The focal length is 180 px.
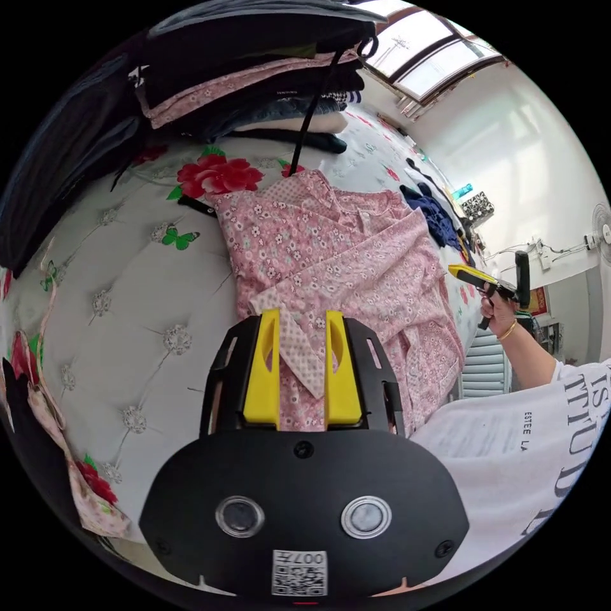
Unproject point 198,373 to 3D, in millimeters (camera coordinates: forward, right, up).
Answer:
(184, -133, -75)

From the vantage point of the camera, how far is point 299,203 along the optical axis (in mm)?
266

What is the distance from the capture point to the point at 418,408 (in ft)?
1.01

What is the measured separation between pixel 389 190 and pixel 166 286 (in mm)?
546

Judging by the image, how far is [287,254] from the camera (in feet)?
0.83

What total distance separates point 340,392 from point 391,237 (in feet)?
1.33

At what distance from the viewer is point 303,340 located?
0.24 meters

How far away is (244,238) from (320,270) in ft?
0.40

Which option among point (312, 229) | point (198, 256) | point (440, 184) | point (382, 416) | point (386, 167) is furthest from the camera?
point (440, 184)

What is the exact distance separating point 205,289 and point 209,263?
0.04 meters

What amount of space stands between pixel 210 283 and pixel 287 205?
16.4cm

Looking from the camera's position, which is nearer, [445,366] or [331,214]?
[331,214]

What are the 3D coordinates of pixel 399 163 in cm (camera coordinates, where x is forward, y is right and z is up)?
(70.4, 49.7, 80.9)

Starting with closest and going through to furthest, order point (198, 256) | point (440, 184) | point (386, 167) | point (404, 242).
point (198, 256) < point (404, 242) < point (386, 167) < point (440, 184)

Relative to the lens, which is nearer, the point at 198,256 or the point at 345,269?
the point at 198,256

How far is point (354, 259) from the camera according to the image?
1.019 ft

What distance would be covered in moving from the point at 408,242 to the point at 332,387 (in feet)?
1.47

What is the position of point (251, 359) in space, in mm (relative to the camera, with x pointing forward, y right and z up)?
(81, -28, -23)

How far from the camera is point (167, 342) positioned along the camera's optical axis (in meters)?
0.17

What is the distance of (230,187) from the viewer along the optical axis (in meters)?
0.26

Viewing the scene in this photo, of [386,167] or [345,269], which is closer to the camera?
[345,269]

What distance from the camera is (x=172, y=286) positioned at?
0.19 m

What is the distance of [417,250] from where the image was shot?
1.393 feet
